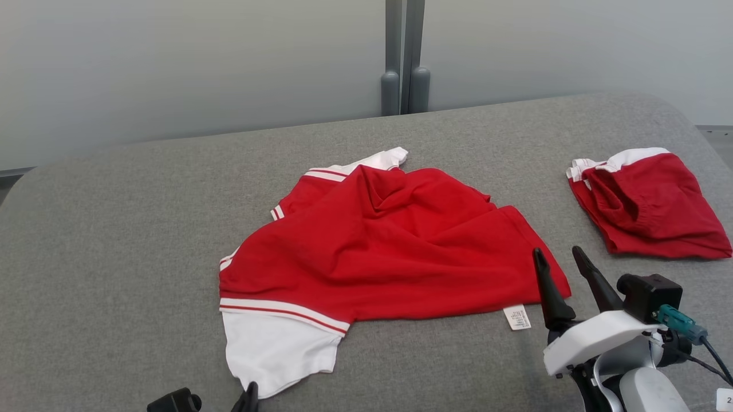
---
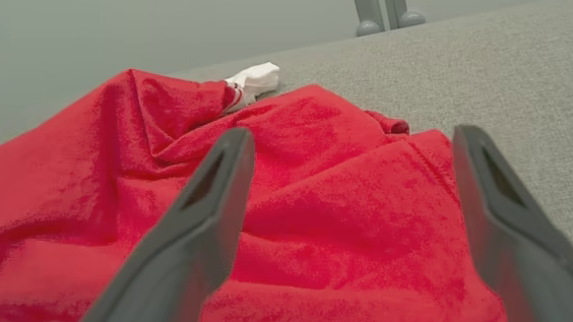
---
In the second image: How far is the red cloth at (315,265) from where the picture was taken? Roughly 254 millimetres.
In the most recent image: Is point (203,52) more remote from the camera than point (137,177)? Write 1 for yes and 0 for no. 1
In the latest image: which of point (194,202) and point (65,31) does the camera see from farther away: Point (65,31).
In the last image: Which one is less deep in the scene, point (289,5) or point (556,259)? Point (556,259).
